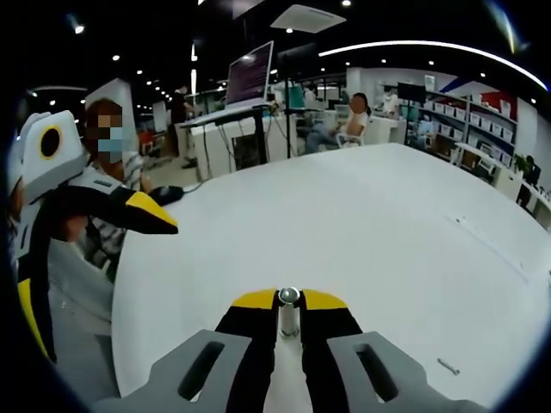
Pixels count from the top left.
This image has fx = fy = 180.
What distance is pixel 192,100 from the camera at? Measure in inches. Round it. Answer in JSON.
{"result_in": 152}
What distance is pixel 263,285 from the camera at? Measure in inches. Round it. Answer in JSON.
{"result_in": 7}
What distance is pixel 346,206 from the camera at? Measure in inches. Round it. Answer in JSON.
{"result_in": 12}
